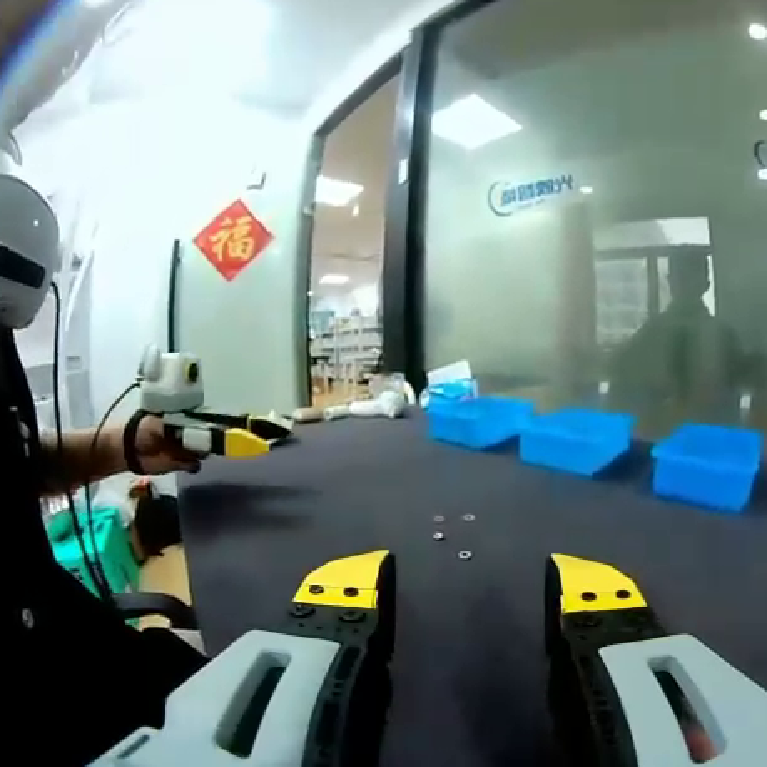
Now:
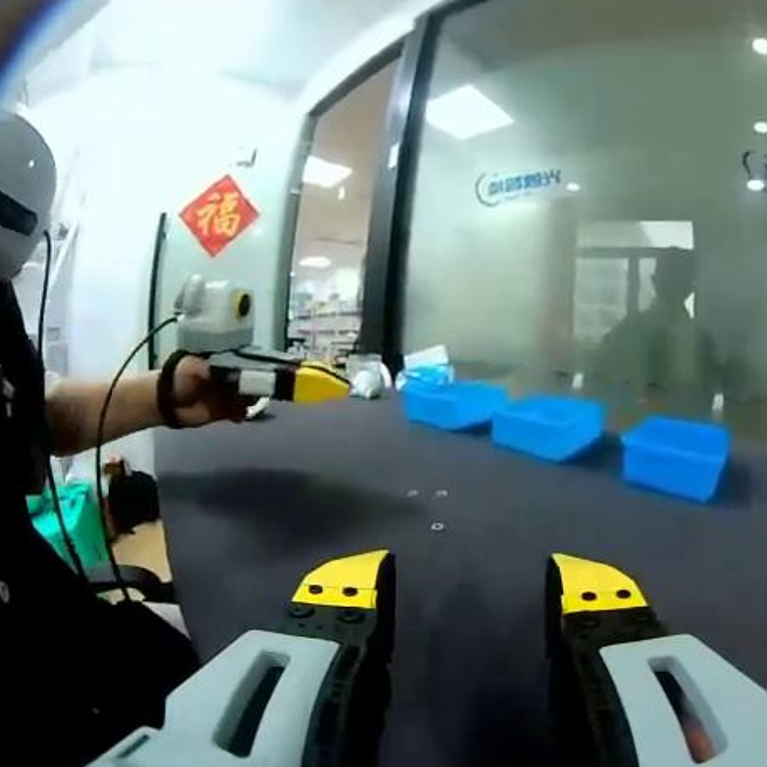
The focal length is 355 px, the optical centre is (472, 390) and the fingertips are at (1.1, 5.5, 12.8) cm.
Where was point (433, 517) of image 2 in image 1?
[460, 544]
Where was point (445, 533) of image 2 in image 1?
[472, 560]
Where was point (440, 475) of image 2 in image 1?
[466, 495]
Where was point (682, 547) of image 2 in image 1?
[716, 562]
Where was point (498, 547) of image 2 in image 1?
[522, 569]
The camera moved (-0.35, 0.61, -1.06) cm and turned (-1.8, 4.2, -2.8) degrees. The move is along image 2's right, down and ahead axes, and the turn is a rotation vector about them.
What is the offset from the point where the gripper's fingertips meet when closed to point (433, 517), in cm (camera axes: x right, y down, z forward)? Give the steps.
Same point in image 1: (460, 544)
Lens distortion: small
With the camera's turn undone = (460, 544) rotated by (1.8, -4.2, 2.8) degrees = (427, 530)
Shift in y = 530 - 517 = 13 px
Pixels from centre = 530 - 390 = 140 px
Depth = (focal length · move down - pixels from centre · move ahead) / shift = (355 · 0.61 - 140 · (-1.06)) / 13 = (216.55 - (-148.4)) / 13 = 364.95 / 13 = 28.1 cm
Right of the camera ≈ -3.3 cm
Down from the camera ≈ 10.6 cm
From the fingertips = (right, down, depth) - fingertips = (-3.3, 10.6, 28.1) - (1.1, 5.5, 12.8) = (-4.4, 5.1, 15.3) cm
Between the fingers? no
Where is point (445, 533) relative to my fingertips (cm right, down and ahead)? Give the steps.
Same point in image 1: (472, 560)
Lens distortion: too large to triangulate
Depth ≈ 25.6 cm
Right of the camera ≈ -2.1 cm
Down from the camera ≈ 11.0 cm
From the fingertips = (right, down, depth) - fingertips = (-2.1, 11.0, 25.6) - (1.1, 5.5, 12.8) = (-3.2, 5.5, 12.8) cm
Between the fingers? no
